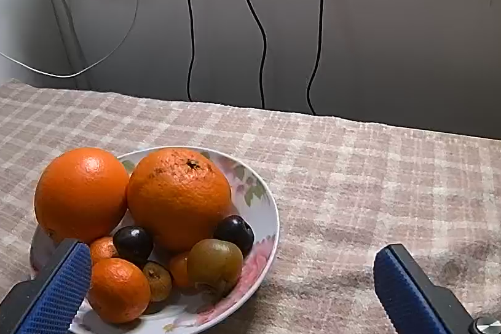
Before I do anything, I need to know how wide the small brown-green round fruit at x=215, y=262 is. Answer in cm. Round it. About 3 cm.
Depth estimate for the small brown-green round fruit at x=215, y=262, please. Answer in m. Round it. About 0.20 m.
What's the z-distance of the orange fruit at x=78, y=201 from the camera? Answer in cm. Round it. About 22 cm.
